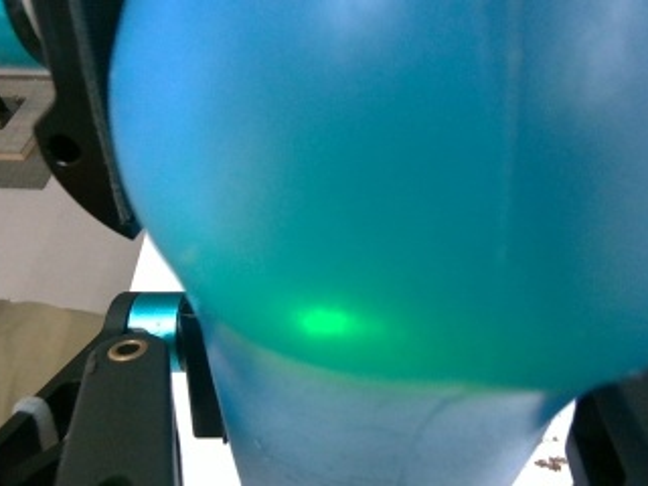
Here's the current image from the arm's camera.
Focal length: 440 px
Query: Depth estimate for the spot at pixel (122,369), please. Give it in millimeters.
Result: I'd estimate 66 millimeters.
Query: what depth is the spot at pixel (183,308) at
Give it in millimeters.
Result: Estimated at 92 millimeters.
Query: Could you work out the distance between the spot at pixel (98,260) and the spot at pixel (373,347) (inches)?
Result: Around 45.4 inches.
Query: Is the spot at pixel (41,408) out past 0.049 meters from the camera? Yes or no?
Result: Yes.
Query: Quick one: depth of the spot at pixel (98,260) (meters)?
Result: The depth is 1.057 meters.
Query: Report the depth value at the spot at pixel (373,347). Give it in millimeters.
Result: It's roughly 50 millimeters from the lens.
